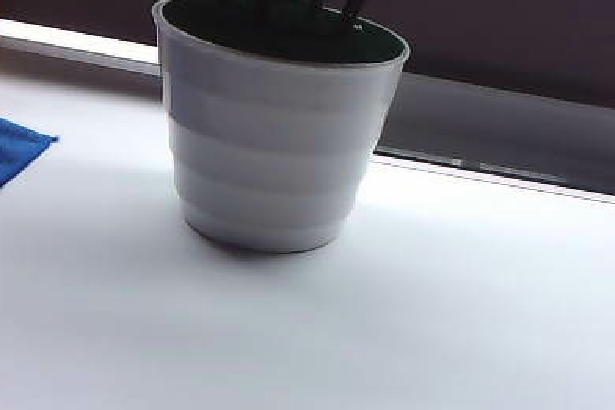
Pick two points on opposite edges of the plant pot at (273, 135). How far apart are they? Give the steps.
True size ≈ 12.5 cm
Edges: (167, 115), (373, 148)
Size in pixels = √((373 - 167)² + (148 - 115)²) = 209 px
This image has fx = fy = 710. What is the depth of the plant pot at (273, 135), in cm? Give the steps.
Distance from the camera = focal length · true size / size in pixels = 710 · 12.5 / 209 = 42.5 cm
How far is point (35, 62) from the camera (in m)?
0.691
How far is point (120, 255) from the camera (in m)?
0.421
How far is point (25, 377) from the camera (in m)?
0.321
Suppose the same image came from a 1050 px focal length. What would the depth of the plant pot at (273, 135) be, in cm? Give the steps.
Distance from the camera = focal length · true size / size in pixels = 1050 · 12.5 / 209 = 62.8 cm
